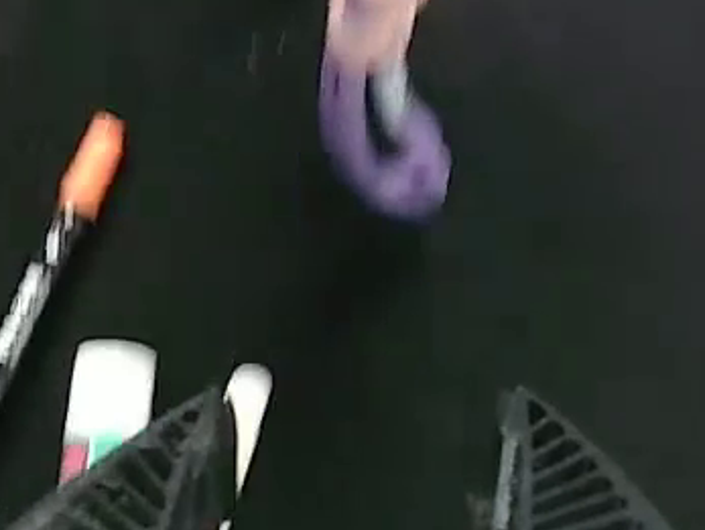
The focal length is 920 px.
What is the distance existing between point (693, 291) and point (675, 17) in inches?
3.36

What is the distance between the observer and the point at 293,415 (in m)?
0.241

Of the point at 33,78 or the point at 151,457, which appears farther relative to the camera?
the point at 33,78

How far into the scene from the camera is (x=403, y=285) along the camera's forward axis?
0.840ft

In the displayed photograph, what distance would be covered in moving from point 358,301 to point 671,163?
0.101 metres

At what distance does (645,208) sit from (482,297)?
0.055 meters

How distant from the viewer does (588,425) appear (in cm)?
25.2

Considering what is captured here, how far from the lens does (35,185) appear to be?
0.803ft

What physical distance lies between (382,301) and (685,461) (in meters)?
0.092

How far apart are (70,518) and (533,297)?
0.590 feet

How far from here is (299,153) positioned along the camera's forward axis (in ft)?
0.854

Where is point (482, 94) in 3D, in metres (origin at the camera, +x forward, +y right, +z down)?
(0.269, 0.038, -0.049)

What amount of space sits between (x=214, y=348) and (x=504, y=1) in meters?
0.135

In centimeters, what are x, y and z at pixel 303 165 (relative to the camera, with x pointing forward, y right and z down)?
(26.0, -1.4, -2.8)

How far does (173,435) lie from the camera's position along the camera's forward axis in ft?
0.394

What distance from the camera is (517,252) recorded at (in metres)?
0.262

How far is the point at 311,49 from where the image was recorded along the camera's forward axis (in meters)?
0.269

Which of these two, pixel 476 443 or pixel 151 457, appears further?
pixel 476 443

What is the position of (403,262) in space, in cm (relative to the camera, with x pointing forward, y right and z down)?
(25.8, 1.4, -0.1)

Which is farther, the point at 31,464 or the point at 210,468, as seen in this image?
the point at 31,464

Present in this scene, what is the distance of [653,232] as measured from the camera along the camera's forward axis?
26.7cm
